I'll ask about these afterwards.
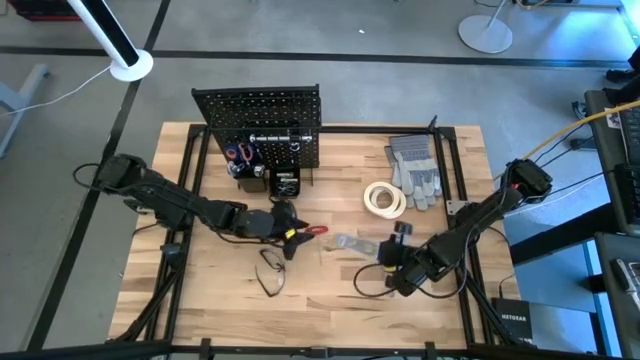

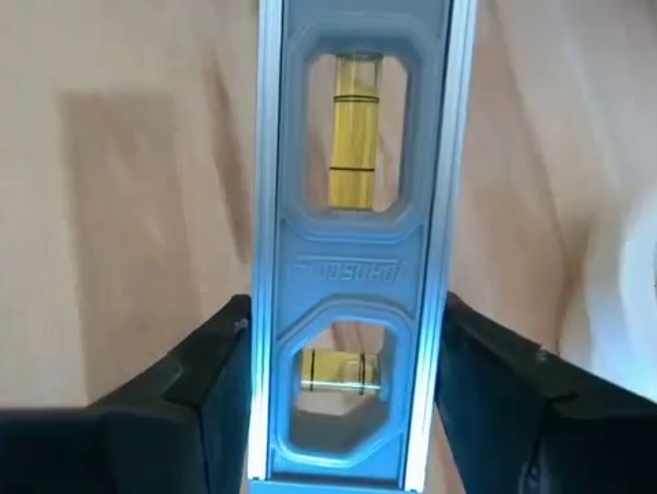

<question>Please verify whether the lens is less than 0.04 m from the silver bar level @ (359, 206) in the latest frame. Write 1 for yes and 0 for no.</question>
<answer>0</answer>
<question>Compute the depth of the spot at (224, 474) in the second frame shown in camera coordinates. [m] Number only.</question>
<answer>0.072</answer>
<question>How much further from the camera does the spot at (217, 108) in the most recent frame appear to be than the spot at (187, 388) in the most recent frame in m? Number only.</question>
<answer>0.128</answer>
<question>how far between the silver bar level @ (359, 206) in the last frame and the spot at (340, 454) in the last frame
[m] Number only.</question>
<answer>0.050</answer>
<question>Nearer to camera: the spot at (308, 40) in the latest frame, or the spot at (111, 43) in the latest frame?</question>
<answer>spot at (308, 40) in the latest frame</answer>
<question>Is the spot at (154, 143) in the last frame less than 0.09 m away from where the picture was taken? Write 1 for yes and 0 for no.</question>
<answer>0</answer>
